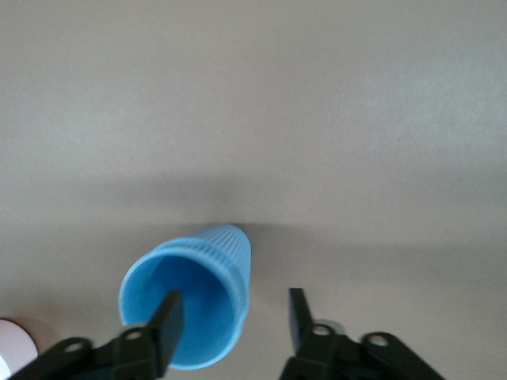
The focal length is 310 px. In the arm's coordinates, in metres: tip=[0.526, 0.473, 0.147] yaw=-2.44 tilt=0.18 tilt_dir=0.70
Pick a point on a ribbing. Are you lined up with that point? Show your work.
Ribbing: pixel (226, 246)
Spot straight below the gripper: (270, 231)
Offset right in the picture ≈ -0.024 m
Offset up in the picture ≈ 0.009 m (measured parallel to the ground, though from here the point appears below the landing spot)
Picture right, in the arm's axes = (cos(yaw), sin(yaw)) = (cos(-2.44), sin(-2.44)) = (-0.764, -0.645)
Picture up, in the arm's axes = (-sin(yaw), cos(yaw)) = (0.645, -0.764)
Move = offset right × picture right + offset up × picture up = -0.024 × (-0.764, -0.645) + 0.009 × (0.645, -0.764) = (0.024, 0.009) m
Goal = tip + move = (0.526, 0.473) + (0.024, 0.009) = (0.550, 0.482) m
Length of the move = √(0.024² + 0.009²) = 0.026 m
Lined up (within 0.02 m)? 0.026 ≥ 0.02, so no
